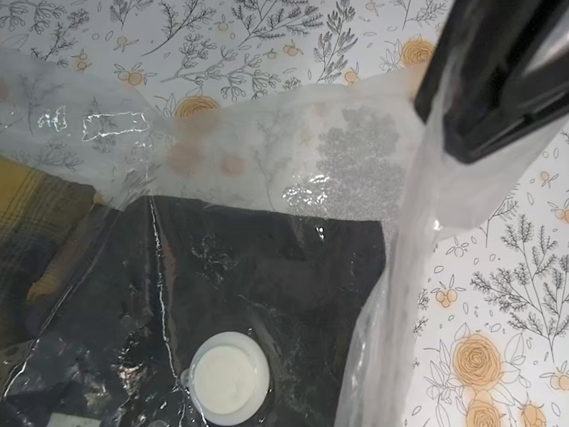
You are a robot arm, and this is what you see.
Of the spot at pixel <206, 10> and the spot at pixel <414, 365>, which one is farther from the camera?
A. the spot at pixel <206, 10> B. the spot at pixel <414, 365>
A.
From the camera, how far is the spot at pixel <85, 3>?
A. 11.6 cm B. 22.6 cm C. 43.9 cm D. 6.0 cm
C.
For this image, determine the depth of the spot at pixel <292, 16>.
A. 42.5 cm B. 65.1 cm
A.
Which one is farther, camera-wise: the spot at pixel <176, 322> or the spot at pixel <329, 24>?
A. the spot at pixel <176, 322> B. the spot at pixel <329, 24>
B.
distance from camera to the spot at pixel <154, 12>?
A. 4.9 cm B. 10.1 cm C. 20.9 cm D. 43.2 cm
D.
What's the distance between the spot at pixel <329, 24> and the spot at pixel <292, 16>?
A. 3.8 cm B. 5.6 cm
A.
